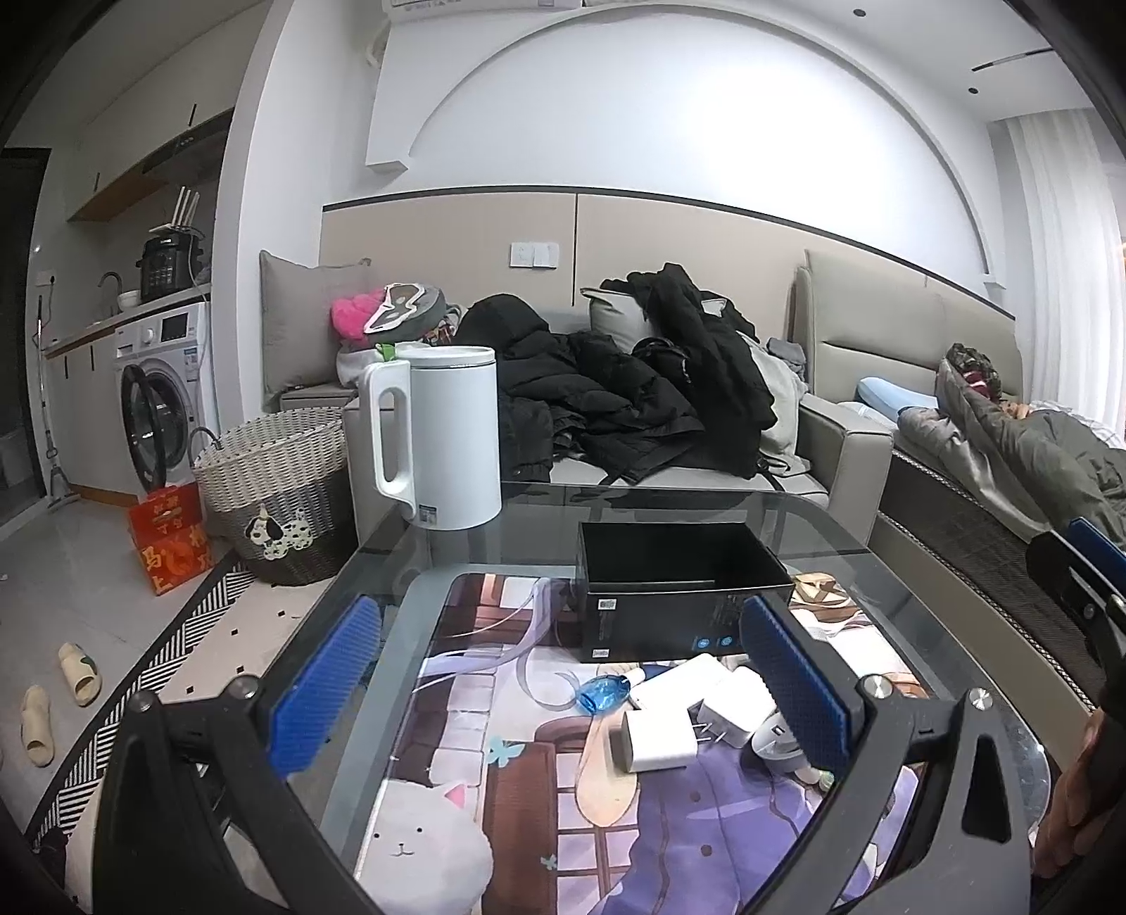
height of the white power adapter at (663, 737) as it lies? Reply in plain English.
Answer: In this pose, the height of the white power adapter at (663, 737) is 3 centimeters.
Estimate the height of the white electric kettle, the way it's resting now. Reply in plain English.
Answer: As it sits, the white electric kettle is 21 centimeters tall.
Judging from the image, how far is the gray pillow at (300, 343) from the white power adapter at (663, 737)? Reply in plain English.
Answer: Taking depth into account, the gray pillow at (300, 343) and the white power adapter at (663, 737) are 141 centimeters apart.
